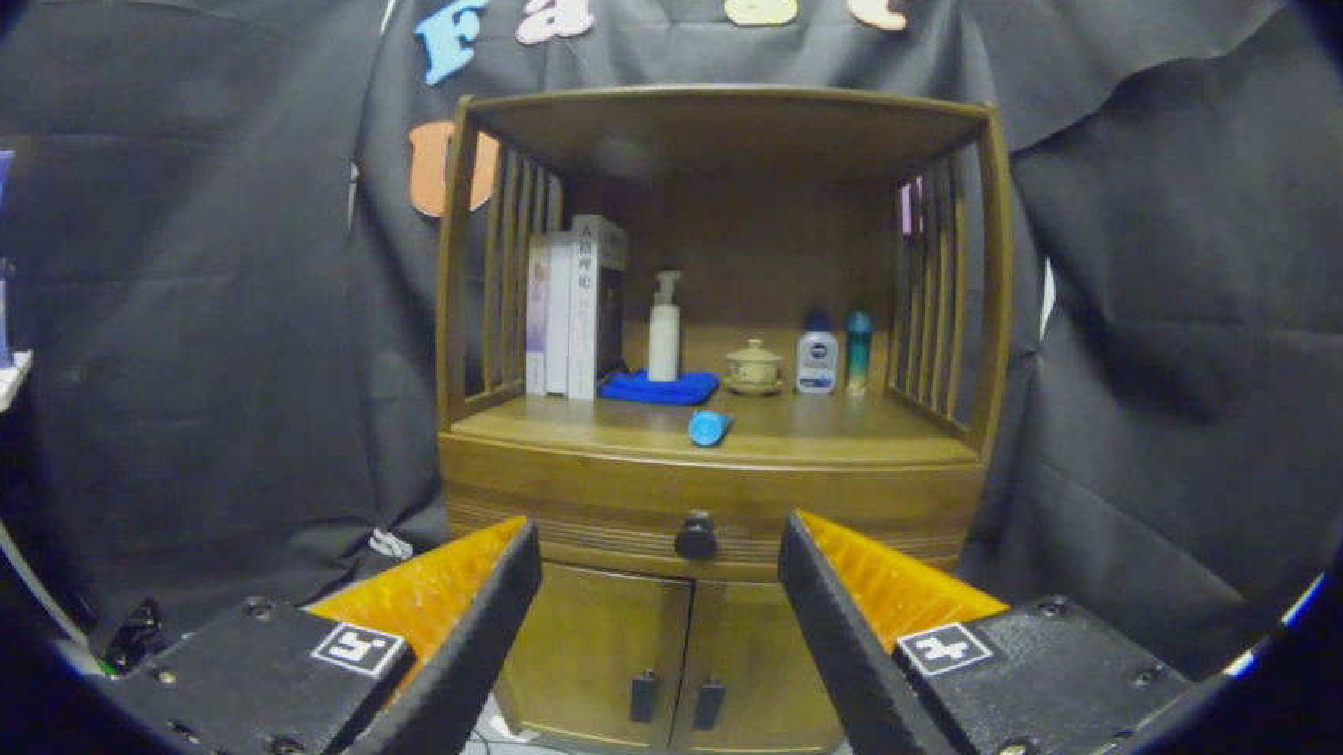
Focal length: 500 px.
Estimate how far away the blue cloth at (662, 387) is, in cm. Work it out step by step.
Physical span ≈ 15.0 cm
Edges: (602, 386), (715, 389)
Apparent span = √((715 − 602)² + (389 − 386)²) = 113 px
Depth = focal length × physical span / apparent span = 500 × 15.0 / 113 = 66.4 cm
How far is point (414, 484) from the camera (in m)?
1.171
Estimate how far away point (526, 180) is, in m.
0.635
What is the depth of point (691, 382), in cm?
68.6
